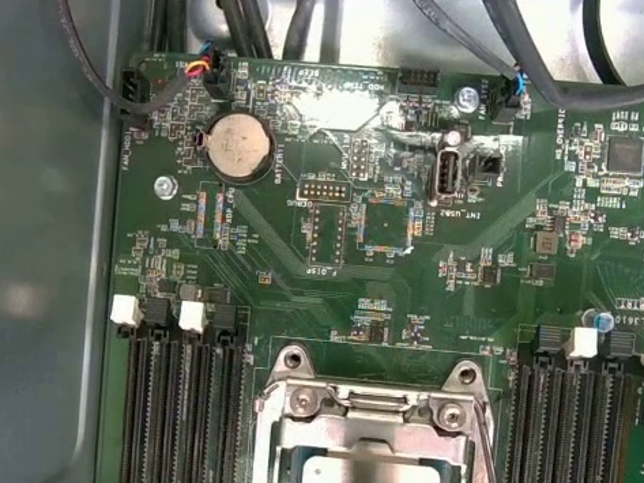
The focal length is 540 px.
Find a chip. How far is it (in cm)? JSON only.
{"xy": [626, 151], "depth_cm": 17.0}
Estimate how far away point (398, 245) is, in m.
0.173
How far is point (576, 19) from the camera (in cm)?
18.3
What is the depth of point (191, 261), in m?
0.176
